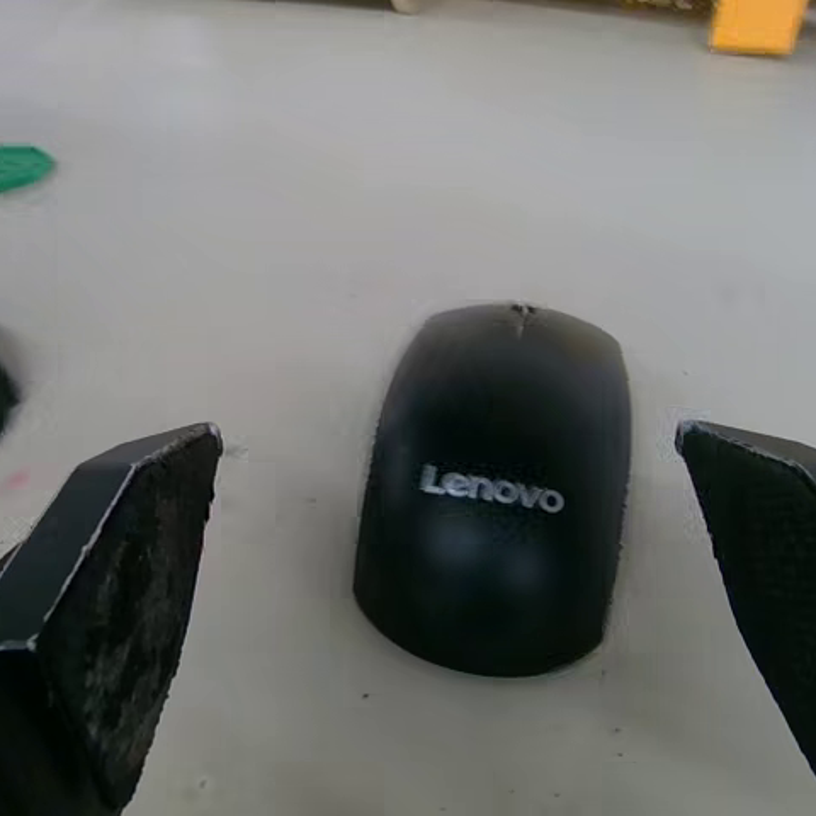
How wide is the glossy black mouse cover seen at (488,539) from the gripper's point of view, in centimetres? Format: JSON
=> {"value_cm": 5.6}
